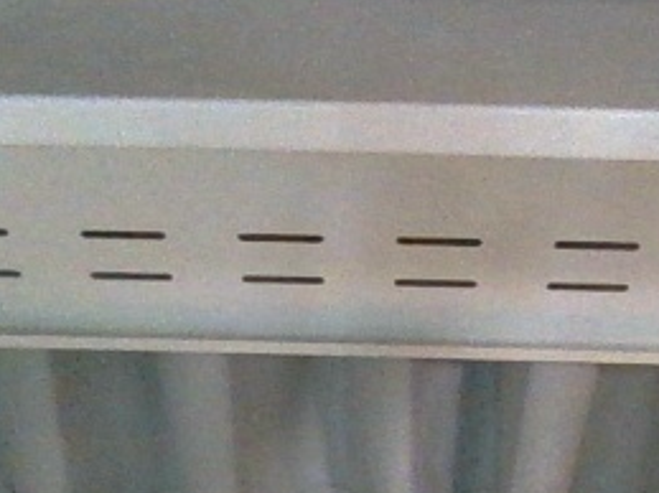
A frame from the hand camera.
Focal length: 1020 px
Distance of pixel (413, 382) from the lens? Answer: It's 689 millimetres away.
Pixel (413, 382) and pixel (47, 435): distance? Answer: 263 millimetres
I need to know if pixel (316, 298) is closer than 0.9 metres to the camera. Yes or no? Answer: yes
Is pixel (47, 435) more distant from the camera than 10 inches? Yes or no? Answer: yes
